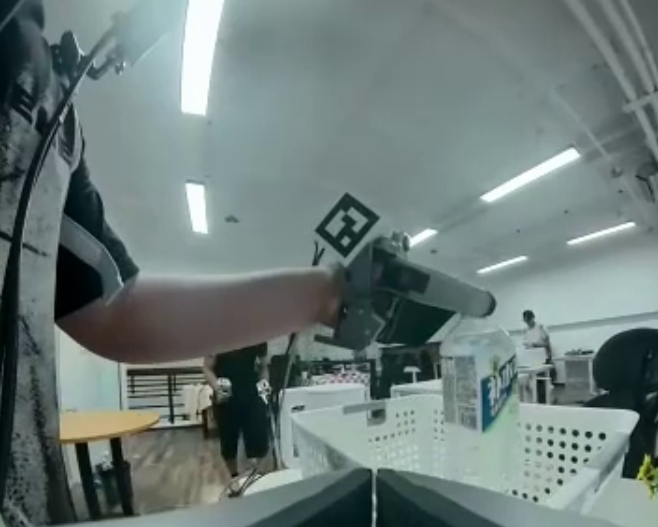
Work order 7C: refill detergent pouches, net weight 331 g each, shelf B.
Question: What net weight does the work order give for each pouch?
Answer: 331 g

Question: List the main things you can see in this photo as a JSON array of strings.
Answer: ["white plastic basket", "clear bottle with a label", "person's arm", "dark device at the hand", "black and white square marker", "round wooden table", "black chair", "people in the background", "ceiling lights", "gripper jaws"]

Question: Any idea how far the blue-labelled bottle at x=479, y=378 is from the basket at x=541, y=441 in m? Just the number.
Answer: 0.19

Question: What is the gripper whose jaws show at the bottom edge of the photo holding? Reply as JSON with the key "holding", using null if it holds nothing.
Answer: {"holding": null}

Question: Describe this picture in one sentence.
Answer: In a bright room with ceiling lights, an outstretched arm with a dark device at the hand reaches over a white plastic basket with a clear, labelled bottle in it, while other people are in the background.

Question: which is deeper the basket at x=541, y=441 or point x=374, y=135
Answer: point x=374, y=135

